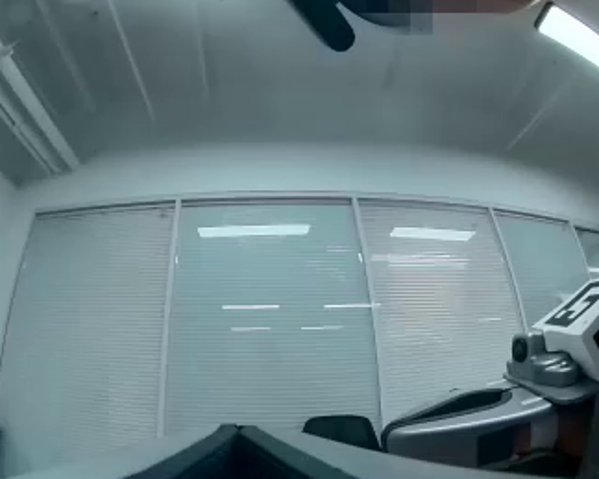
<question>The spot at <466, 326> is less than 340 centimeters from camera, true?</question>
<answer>yes</answer>
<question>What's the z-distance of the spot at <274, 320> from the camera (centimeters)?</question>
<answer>135.6 centimeters</answer>
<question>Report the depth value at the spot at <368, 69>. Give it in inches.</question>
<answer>84.7 inches</answer>
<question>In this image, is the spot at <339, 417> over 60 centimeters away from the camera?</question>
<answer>yes</answer>
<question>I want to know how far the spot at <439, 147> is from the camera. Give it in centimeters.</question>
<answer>215.8 centimeters</answer>
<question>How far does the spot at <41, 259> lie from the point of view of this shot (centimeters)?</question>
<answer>130.7 centimeters</answer>
